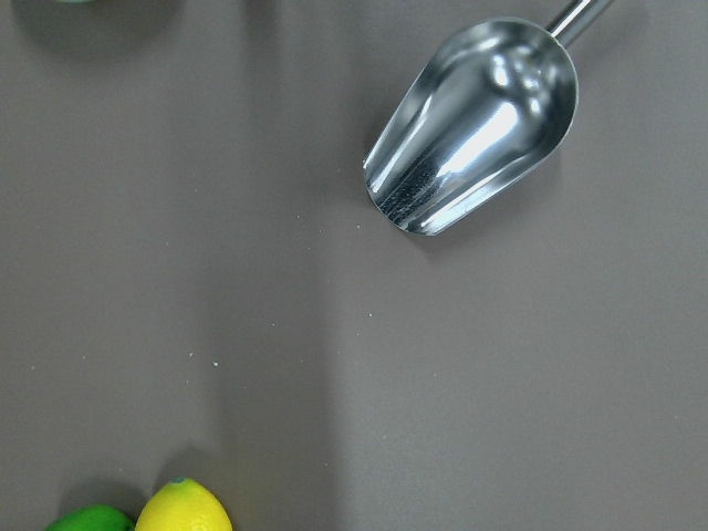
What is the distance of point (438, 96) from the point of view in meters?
0.331

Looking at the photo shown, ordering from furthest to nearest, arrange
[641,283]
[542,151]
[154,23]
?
[154,23] → [641,283] → [542,151]

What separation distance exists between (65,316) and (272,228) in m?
0.169

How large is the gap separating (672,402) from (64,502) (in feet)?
1.448

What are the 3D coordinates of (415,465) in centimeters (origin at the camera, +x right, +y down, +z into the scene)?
(4.2, 14.1, 35.9)

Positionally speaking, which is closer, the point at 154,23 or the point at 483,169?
the point at 483,169

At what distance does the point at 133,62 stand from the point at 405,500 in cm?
37.2

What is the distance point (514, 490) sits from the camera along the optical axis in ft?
1.161

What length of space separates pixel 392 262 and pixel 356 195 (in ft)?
0.177

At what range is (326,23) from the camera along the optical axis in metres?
0.363

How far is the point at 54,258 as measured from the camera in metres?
0.380

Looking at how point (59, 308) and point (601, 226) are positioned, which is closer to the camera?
point (601, 226)

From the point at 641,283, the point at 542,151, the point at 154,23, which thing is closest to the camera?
the point at 542,151

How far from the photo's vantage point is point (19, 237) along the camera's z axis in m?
0.382

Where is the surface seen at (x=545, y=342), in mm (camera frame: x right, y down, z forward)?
(131, 54, 351)

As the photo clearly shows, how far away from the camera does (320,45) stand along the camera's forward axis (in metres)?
0.363

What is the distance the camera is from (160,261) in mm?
373

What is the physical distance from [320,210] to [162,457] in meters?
0.214

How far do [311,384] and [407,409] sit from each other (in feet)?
0.230

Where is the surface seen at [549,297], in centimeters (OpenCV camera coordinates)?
(13.3, 2.3, 35.0)

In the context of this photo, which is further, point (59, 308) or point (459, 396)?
point (59, 308)

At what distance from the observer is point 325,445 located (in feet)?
1.195

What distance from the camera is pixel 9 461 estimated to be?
38.4cm
